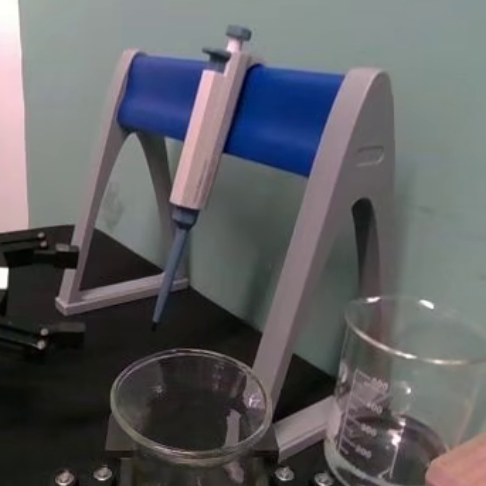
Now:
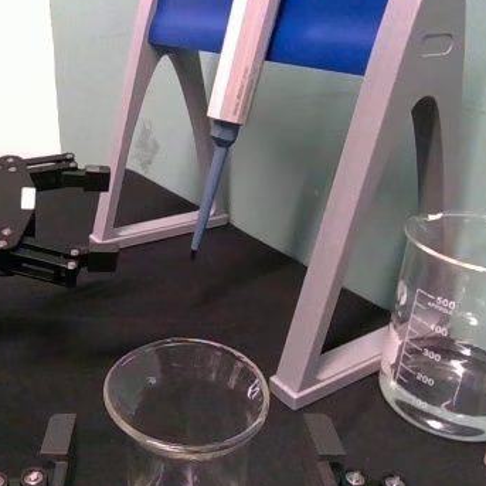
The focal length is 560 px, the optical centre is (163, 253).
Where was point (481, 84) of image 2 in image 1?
[412, 182]
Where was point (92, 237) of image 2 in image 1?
[58, 300]
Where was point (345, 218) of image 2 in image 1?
[291, 304]
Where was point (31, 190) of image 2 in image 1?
[5, 270]
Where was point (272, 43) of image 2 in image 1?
[229, 138]
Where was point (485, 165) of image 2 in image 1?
[417, 252]
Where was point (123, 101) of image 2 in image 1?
[92, 174]
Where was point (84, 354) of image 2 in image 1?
[48, 422]
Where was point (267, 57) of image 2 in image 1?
[224, 150]
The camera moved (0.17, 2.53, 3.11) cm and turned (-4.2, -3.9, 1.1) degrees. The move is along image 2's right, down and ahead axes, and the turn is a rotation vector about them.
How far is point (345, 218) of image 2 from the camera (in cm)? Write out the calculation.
In image 1: (291, 304)
Lens distortion: small
Without the rotation = (291, 304) rotated by (4.2, 3.9, -1.1) degrees = (332, 260)
Shift in y = 260 - 218 = 42 px
Pixels from centre = 260 - 253 = 7 px
Depth = (focal length * move down - pixels from centre * move ahead) / shift = (560 * 2.53 - 7 * 3.11) / 42 = (1416.8 - 21.77) / 42 = 1395.03 / 42 = 33.2 cm
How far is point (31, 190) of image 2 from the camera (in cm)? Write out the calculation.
In image 1: (5, 270)
Lens distortion: small
Without the rotation = (5, 270) rotated by (4.2, 3.9, -1.1) degrees = (45, 232)
Shift in y = 232 - 190 = 42 px
Pixels from centre = 232 - 253 = -21 px
Depth = (focal length * move down - pixels from centre * move ahead) / shift = (560 * 2.53 - (-21) * 3.11) / 42 = (1416.8 - (-65.31)) / 42 = 1482.11 / 42 = 35.3 cm
